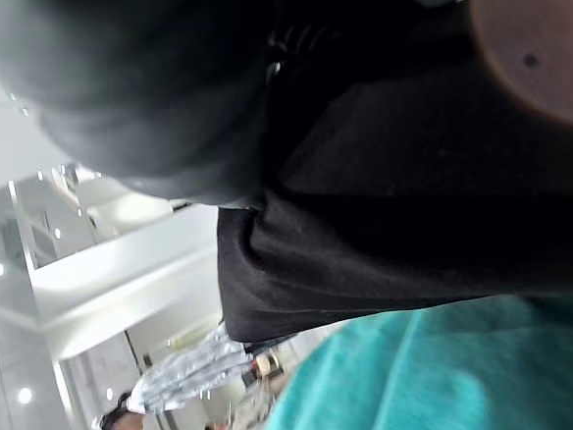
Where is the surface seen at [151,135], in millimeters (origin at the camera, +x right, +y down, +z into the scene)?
(-31, -18, 69)

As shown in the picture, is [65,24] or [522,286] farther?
[522,286]

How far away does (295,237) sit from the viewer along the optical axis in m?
0.090

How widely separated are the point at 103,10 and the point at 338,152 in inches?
2.51

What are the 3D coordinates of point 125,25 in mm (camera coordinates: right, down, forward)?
(-27, -32, 52)

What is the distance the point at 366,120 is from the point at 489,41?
0.135 feet

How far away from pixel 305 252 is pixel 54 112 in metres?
0.069

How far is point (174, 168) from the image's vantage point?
7.6 centimetres

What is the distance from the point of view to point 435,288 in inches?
3.25

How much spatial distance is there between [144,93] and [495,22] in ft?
0.324

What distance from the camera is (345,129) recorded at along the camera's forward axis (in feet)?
0.308

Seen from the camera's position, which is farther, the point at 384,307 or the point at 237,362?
the point at 237,362

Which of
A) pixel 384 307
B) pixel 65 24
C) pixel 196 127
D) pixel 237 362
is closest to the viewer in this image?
pixel 65 24

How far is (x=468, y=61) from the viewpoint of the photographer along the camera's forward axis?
3.69 inches

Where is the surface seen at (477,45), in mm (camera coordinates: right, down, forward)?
(57, -51, 91)

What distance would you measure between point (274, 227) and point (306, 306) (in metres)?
0.033

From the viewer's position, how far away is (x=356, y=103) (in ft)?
0.316

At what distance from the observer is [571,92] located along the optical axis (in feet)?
0.269

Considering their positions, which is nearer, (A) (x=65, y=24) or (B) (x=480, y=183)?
(A) (x=65, y=24)

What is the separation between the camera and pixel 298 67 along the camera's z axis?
0.319ft

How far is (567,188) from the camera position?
0.271ft

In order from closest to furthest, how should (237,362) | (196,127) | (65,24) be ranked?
(65,24) → (196,127) → (237,362)
